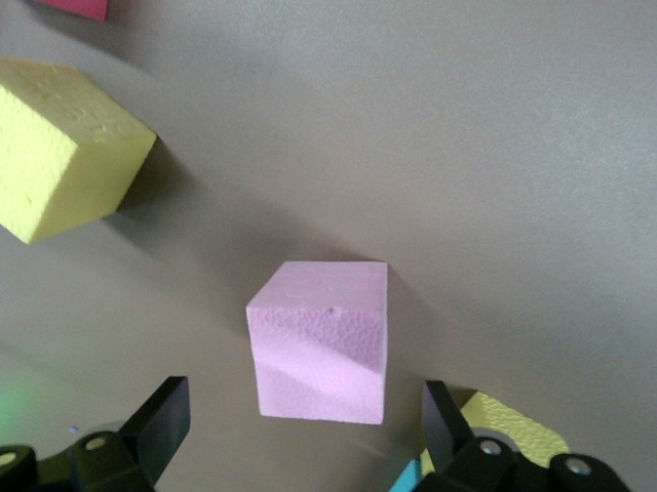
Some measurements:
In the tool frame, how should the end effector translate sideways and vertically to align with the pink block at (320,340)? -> 0.6 cm right and 2.2 cm up.
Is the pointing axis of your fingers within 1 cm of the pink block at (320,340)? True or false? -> False.
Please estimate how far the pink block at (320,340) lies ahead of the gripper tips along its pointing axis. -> Approx. 1.1 cm.
